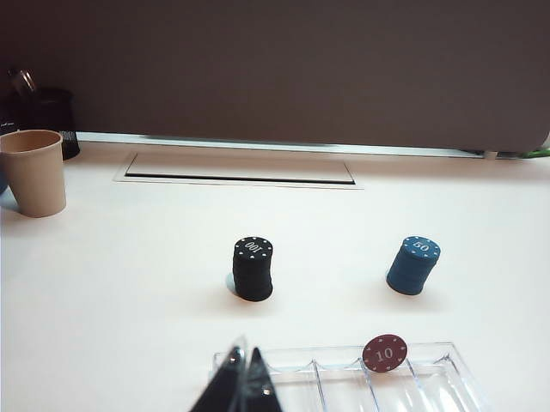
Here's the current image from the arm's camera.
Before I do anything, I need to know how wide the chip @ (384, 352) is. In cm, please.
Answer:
About 3.9 cm
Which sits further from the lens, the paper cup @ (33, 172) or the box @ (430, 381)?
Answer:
The paper cup
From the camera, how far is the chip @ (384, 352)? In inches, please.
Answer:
About 12.6 in
